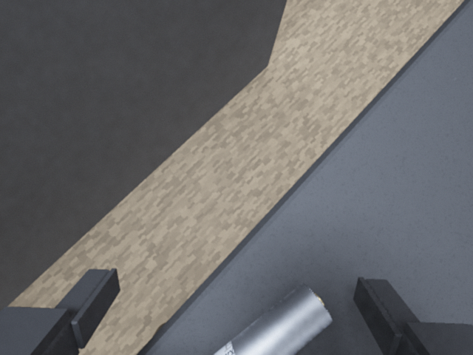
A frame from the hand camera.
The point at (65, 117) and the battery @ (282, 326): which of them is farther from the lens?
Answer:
My answer is the point at (65, 117).
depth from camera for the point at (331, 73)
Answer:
I'd estimate 96.4 cm.
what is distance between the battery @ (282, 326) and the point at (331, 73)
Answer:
roughly 106.3 cm
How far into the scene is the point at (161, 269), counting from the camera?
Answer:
79.2 cm, roughly.
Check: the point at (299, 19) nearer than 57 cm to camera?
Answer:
No.
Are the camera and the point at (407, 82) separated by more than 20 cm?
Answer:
No.
